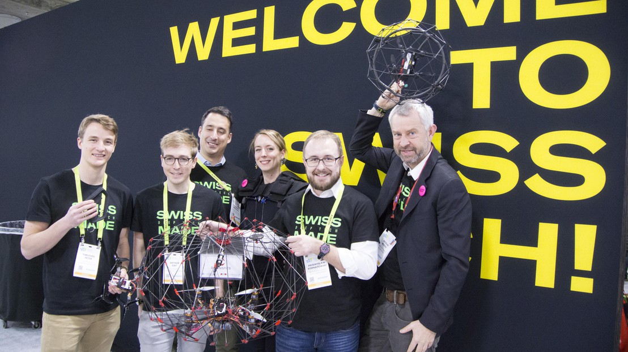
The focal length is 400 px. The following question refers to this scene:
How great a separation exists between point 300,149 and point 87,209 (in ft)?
4.63

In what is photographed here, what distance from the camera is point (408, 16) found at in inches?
100

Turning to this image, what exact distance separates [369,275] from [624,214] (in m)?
1.31

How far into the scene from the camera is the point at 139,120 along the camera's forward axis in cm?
384

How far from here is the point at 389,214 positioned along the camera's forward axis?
2174mm

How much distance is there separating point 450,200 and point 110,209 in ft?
6.02

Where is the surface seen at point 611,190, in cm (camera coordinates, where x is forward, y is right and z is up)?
(204, 151, -8)

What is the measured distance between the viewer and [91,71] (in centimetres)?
422

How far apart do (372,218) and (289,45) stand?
160 centimetres

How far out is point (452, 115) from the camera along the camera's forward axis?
7.80 feet

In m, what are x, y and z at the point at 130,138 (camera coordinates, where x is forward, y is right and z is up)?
(3.92, -1.79, 0.37)

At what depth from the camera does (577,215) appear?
2.11 metres

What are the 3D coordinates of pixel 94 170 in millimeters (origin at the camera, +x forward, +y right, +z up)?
(2258, -1232, 30)

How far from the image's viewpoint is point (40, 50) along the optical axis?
477cm

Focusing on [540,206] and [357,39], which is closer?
[540,206]

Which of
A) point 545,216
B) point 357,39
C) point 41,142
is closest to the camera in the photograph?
point 545,216

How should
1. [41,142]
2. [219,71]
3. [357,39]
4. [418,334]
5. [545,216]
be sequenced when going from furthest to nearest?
[41,142] > [219,71] > [357,39] > [545,216] > [418,334]

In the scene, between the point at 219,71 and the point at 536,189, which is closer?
the point at 536,189

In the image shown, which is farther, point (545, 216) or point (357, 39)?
point (357, 39)

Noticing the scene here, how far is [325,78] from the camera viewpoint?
2830 millimetres

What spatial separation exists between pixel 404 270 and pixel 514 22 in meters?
1.53

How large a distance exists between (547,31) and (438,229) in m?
1.28

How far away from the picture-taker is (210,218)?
90.5 inches
